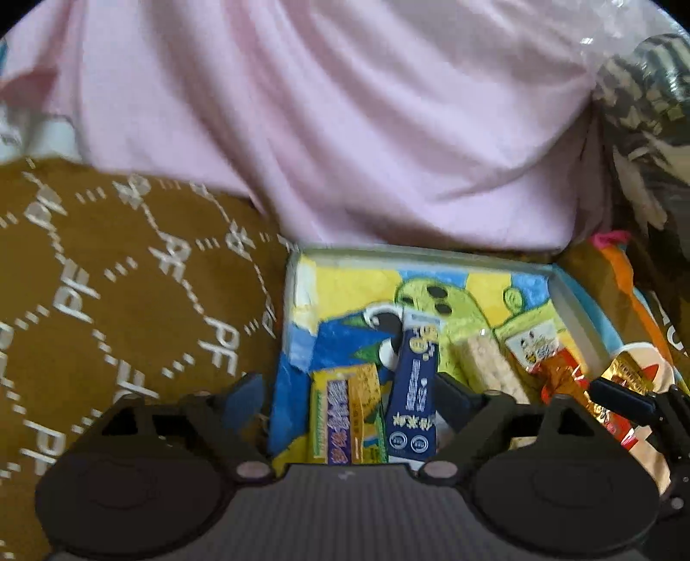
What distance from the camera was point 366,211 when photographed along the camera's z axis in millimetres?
336

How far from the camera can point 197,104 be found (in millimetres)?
241

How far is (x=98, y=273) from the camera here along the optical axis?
15.9 cm

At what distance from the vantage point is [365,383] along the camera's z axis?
22.6 cm

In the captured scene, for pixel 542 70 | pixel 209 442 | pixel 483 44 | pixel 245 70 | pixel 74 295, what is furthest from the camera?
pixel 542 70

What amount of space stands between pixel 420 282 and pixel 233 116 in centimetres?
26.3

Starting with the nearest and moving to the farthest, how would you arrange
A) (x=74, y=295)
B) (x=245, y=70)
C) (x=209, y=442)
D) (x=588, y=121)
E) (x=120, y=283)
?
(x=209, y=442), (x=74, y=295), (x=120, y=283), (x=245, y=70), (x=588, y=121)

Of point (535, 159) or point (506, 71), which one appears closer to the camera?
point (506, 71)

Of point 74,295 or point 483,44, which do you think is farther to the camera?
point 483,44

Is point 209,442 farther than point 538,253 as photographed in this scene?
No

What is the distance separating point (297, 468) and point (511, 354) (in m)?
0.258

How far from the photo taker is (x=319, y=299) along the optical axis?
12.31 inches

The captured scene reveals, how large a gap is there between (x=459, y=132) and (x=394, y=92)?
9.4cm

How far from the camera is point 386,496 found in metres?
0.053

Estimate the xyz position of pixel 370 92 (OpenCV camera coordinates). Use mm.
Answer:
(25, -223, 291)

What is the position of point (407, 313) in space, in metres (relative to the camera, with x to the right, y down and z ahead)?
(0.061, 0.014, 0.317)

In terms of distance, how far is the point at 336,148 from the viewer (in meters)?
0.296

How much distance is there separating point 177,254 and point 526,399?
0.296 meters

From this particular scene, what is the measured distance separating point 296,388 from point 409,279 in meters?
0.187

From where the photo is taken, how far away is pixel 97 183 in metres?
0.179

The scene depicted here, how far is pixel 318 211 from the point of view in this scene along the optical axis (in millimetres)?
331

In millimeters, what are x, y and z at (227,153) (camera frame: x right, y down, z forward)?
(-117, -143, 273)

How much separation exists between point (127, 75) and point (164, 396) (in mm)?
303
